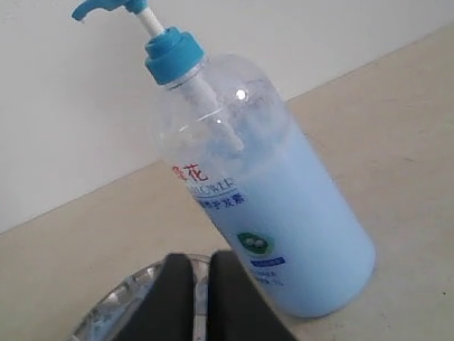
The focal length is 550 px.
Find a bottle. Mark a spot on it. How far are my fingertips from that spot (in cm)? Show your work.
Where the fingertips would meet: pixel (197, 290), depth: about 12.0 cm
Bottle: pixel (233, 142), depth: about 33.2 cm
Forward = object depth - fingertip depth = 33.2 - 12.0 = 21.2 cm
Right of the fingertips: about 2.0 cm
Down from the fingertips: about -3.3 cm
Distance = sqrt(forward^2 + right^2 + down^2) = sqrt(21.2^2 + 2.0^2 + (-3.3)^2) = 21.5 cm
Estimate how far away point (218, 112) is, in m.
0.332
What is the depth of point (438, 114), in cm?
50.0
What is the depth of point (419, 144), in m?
0.479
